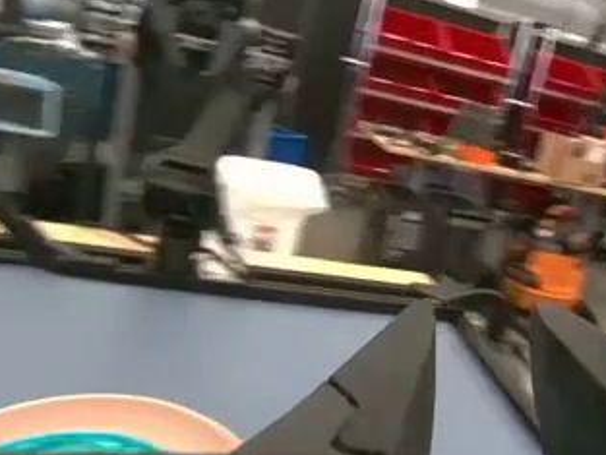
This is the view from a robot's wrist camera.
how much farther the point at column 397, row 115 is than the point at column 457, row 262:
1.36 metres
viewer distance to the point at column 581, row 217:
3.23 metres
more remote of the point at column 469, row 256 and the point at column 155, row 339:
The point at column 469, row 256
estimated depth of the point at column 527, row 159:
3.38 metres
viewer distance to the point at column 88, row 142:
3.00 metres
